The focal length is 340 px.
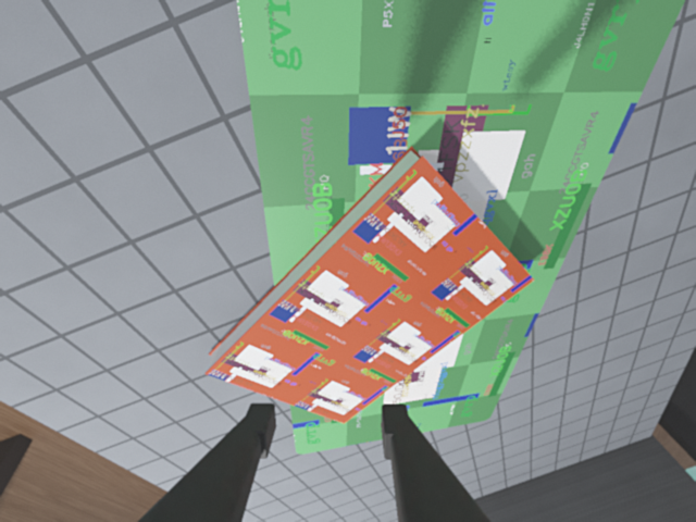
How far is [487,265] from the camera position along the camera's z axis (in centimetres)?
23.2

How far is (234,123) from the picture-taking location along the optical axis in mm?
172

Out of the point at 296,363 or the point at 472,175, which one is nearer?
the point at 472,175

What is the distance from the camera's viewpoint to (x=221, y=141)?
0.18 m

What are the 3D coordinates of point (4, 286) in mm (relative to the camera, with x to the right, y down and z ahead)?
(-200, 15, 198)

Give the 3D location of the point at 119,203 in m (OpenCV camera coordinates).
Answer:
(-0.124, -0.031, 0.184)

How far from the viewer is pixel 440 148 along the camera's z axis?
19.8 cm

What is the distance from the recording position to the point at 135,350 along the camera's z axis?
0.24 m

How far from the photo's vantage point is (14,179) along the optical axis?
0.17 meters

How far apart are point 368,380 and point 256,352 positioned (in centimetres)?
9.8

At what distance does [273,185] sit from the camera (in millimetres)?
191

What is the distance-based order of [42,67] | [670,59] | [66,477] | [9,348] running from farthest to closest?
[66,477] > [9,348] > [670,59] > [42,67]

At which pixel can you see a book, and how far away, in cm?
[372,297], 22.9 cm

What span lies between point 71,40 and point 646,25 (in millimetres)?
279

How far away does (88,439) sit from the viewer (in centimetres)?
28.9

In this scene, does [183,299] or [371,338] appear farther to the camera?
[371,338]

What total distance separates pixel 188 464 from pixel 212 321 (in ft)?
0.65

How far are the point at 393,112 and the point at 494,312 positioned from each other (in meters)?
0.19
